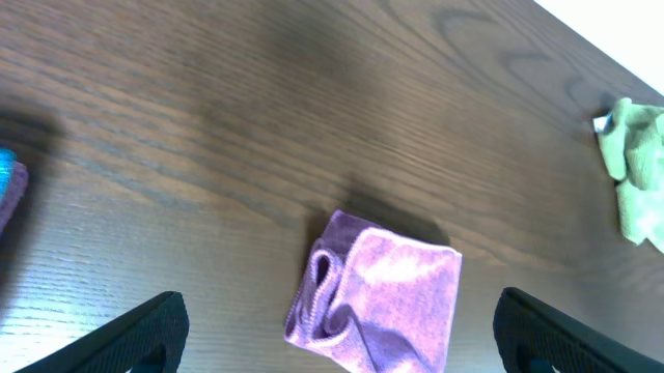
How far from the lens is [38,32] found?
0.207 metres

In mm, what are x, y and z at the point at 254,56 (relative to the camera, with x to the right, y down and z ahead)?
(-64, -104, 268)

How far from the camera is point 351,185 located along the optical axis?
30.1 cm

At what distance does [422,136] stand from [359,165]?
0.082m

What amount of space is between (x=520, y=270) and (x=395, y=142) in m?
0.227

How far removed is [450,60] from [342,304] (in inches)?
11.07

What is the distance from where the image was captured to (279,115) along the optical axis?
274 millimetres

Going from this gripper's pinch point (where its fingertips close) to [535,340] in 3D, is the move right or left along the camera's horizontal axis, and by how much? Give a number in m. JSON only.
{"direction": "right", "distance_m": 0.044}

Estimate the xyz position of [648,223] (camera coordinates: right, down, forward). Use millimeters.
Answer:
(470, 54, 498)

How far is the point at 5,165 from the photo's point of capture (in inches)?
6.44

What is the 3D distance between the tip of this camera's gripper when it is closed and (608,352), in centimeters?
6.2

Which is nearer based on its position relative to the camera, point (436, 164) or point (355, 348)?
point (355, 348)

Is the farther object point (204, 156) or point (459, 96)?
point (459, 96)

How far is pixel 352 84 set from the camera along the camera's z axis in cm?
30.6

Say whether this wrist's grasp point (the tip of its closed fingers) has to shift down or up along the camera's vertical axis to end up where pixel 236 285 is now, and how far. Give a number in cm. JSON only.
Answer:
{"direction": "down", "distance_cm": 4.0}

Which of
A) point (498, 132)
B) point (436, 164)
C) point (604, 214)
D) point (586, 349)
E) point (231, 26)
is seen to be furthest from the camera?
point (604, 214)

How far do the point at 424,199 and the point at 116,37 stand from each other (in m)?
0.286

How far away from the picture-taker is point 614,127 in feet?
1.530

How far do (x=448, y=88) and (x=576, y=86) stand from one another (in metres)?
0.249

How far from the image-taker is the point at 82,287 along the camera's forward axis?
0.210 meters

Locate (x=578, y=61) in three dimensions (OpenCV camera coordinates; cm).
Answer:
(35.0, -18.1, 47.8)

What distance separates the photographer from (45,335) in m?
0.201

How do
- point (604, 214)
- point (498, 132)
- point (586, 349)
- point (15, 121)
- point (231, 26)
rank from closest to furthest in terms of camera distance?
1. point (586, 349)
2. point (15, 121)
3. point (231, 26)
4. point (498, 132)
5. point (604, 214)

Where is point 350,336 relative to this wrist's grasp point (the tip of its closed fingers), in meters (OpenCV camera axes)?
(0.011, 0.065, 0.127)

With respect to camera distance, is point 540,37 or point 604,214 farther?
point 604,214

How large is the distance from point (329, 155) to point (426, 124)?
0.384 feet

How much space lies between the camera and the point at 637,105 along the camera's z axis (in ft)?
1.756
